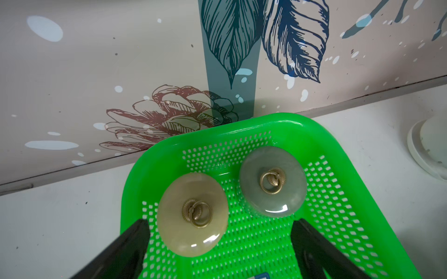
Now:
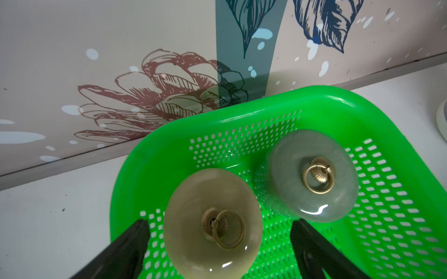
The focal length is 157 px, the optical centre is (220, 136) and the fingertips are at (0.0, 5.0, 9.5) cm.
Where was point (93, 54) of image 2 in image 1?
[119, 89]
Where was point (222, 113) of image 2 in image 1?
[207, 132]
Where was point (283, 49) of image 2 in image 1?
[263, 81]
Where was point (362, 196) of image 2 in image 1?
[322, 203]
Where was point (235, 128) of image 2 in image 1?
[216, 143]
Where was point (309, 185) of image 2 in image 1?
[264, 187]
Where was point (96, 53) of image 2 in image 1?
[121, 88]
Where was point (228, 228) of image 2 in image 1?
[201, 214]
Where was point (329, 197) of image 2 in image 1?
[278, 197]
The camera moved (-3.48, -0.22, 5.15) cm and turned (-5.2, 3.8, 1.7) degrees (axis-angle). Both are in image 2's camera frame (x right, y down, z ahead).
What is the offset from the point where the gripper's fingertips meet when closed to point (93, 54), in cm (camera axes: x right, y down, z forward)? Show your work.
Match in image 1: (119, 89)
Lens distortion: small, but non-square pixels can throw off triangulation
Depth ≈ 15.5 cm
Right of the camera ≈ -12.5 cm
Down from the camera ≈ -7.5 cm
Offset = (right, down, depth) − fingertips = (-12.5, -7.5, 15.5) − (0.0, 5.0, 9.5) = (-12.5, -12.5, 6.0) cm
Would the fingertips close on that exact spot? no
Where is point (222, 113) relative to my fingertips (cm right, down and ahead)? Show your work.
Match in image 1: (207, 132)
Lens distortion: small
Without the rotation = (207, 132) rotated by (5.2, -3.8, -1.7) degrees = (196, 118)
Disparity in x = 196 − 222 = -26 px
Pixels from centre = 196 − 220 = -24 px
Depth = (focal length × move right − pixels from centre × move ahead) / disparity = (157 × (-3.48) − (-24) × 5.15) / (-26) = (-546.36 − (-123.6)) / (-26) = -422.76 / (-26) = 16.3 cm
Right of the camera = (x − centre x) × depth / focal length = (222 − 220) × 16.3 / 157 = 0.2 cm
Down from the camera = (y − centre y) × depth / focal length = (113 − 136) × 16.3 / 157 = -2.4 cm
Offset = (right, down, depth) − fingertips = (0.2, -2.4, 16.3) − (0.0, 5.0, 9.5) = (0.2, -7.4, 6.8) cm
Would the fingertips close on that exact spot? no
